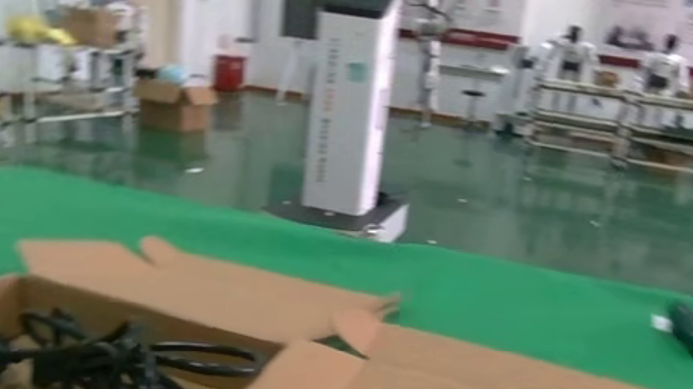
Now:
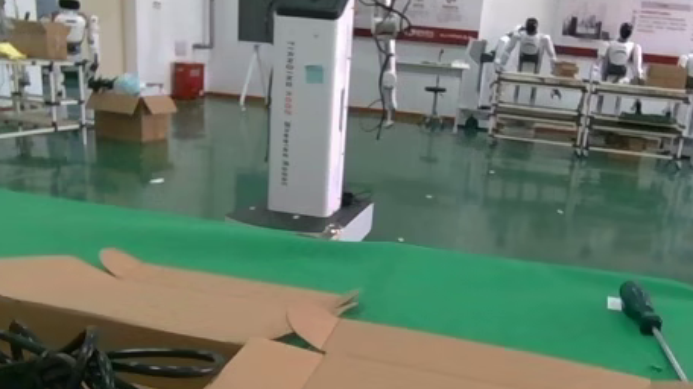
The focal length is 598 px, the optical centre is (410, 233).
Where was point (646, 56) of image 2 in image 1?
[691, 70]
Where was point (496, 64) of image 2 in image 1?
[536, 71]
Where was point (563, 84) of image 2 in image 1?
[603, 93]
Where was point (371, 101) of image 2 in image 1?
[410, 101]
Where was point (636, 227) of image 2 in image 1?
[671, 243]
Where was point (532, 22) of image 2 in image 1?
[576, 29]
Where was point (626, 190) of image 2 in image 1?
[663, 205]
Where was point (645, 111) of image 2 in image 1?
[687, 125]
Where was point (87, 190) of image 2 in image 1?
[127, 176]
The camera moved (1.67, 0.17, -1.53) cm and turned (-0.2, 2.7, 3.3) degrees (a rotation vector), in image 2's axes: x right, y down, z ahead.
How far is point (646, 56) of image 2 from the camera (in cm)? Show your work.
Same point in image 1: (691, 70)
Lens distortion: small
With the camera's turn undone = (691, 70) rotated by (0.2, -2.7, -3.3) degrees = (648, 56)
Disparity in x = 648 - 646 = 2 px, too small to triangulate
Depth by eye ≈ 624.4 cm
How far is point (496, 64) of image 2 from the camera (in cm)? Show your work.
Same point in image 1: (536, 71)
Lens distortion: small
With the camera's turn undone = (536, 71) rotated by (0.2, -2.7, -3.3) degrees = (497, 64)
Disparity in x = 497 - 496 = 1 px, too small to triangulate
Depth by eye ≈ 628.0 cm
